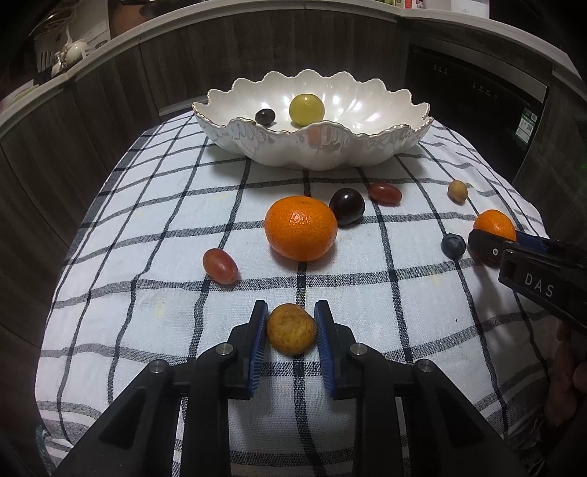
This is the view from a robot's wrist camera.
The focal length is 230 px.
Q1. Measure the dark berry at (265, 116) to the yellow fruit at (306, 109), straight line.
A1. 5.6 centimeters

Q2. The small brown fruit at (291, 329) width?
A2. 2.6 centimeters

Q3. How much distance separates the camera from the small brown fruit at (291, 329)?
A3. 10.2 centimeters

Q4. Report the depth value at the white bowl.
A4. 15.5 centimeters

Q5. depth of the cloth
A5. 12.7 centimeters

